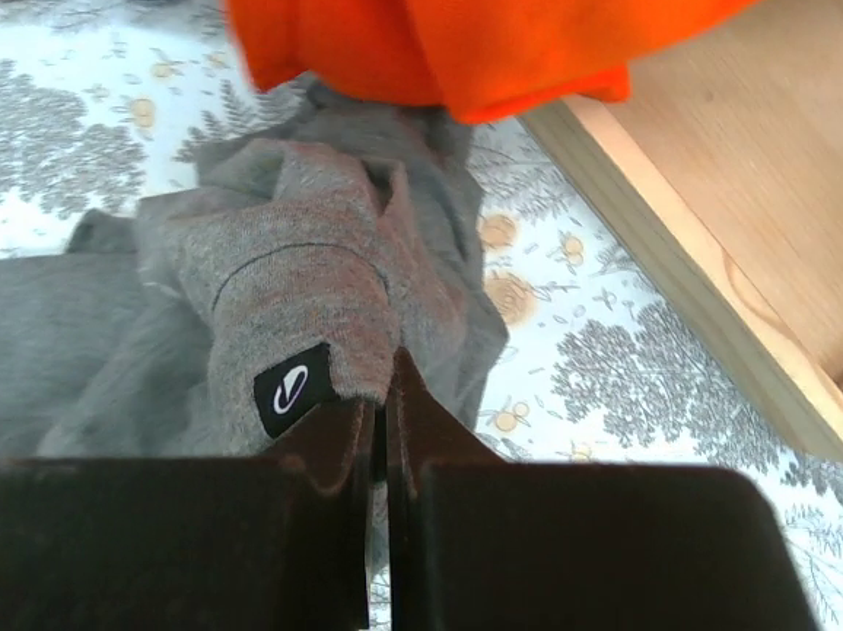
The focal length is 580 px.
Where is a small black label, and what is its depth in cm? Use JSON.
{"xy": [292, 386], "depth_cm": 11.1}
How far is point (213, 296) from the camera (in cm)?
13.8
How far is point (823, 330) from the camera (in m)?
0.327
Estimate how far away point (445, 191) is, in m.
0.292
